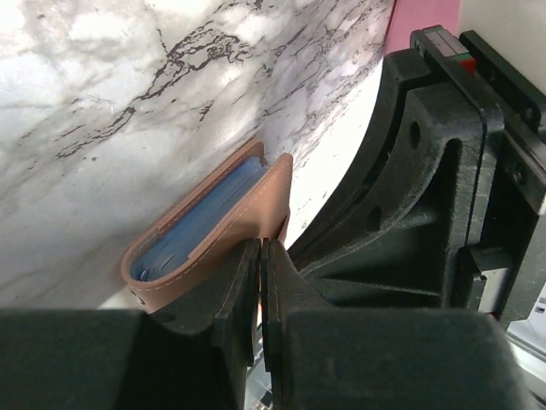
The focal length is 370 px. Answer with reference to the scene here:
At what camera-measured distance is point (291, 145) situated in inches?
7.73

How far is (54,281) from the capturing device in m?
0.10

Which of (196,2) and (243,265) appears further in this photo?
(243,265)

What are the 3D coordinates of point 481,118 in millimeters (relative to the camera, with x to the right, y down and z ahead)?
(51, -21, 88)

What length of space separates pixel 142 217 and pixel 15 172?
4.6cm

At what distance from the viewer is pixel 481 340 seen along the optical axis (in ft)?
0.11

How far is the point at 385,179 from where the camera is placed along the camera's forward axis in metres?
0.12

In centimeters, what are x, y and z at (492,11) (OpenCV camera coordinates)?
(6.2, -5.4, 10.1)

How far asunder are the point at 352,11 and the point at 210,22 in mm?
105

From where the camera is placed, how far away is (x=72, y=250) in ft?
0.32

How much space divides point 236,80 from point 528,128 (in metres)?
0.09

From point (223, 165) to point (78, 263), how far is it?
0.06m

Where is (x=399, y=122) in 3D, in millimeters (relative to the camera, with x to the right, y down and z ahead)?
(41, -26, 117)

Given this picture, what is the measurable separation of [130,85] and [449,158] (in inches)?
3.27

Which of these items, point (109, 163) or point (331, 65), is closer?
point (109, 163)

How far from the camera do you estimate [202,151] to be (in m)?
0.13

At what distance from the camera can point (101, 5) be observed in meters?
0.07

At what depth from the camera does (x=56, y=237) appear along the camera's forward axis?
91mm

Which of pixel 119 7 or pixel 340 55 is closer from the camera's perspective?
pixel 119 7

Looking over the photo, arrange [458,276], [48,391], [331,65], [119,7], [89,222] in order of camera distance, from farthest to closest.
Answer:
[331,65], [458,276], [89,222], [119,7], [48,391]

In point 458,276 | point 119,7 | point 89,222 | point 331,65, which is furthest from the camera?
point 331,65

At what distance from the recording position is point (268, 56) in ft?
0.43

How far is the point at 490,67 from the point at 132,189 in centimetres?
10.8
